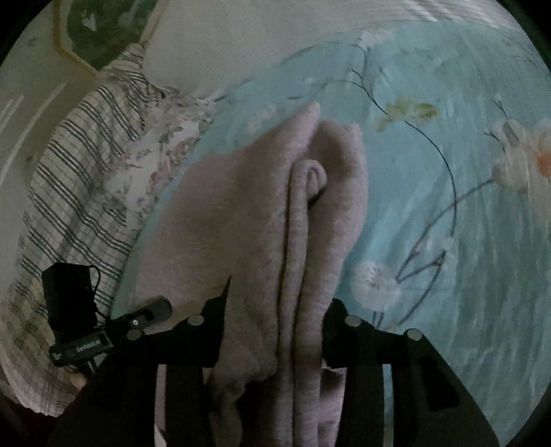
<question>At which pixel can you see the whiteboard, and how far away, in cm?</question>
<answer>Not found</answer>
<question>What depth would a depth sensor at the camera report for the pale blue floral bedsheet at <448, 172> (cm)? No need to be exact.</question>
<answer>12</answer>
